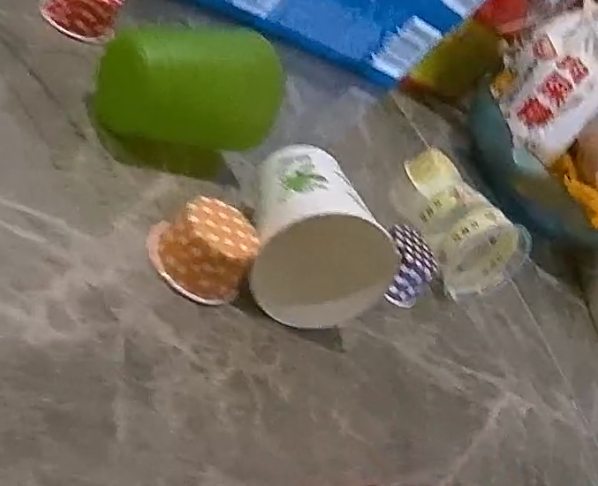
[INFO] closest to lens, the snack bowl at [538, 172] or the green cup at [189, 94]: the green cup
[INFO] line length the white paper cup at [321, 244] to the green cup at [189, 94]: 0.102 m
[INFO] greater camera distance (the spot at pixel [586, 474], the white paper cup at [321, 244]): the spot at pixel [586, 474]
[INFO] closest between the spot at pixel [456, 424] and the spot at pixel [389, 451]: the spot at pixel [389, 451]
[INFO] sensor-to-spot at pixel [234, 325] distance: 0.301 m
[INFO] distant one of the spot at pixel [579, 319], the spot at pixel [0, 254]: the spot at pixel [579, 319]
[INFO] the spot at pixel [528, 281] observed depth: 0.607 m
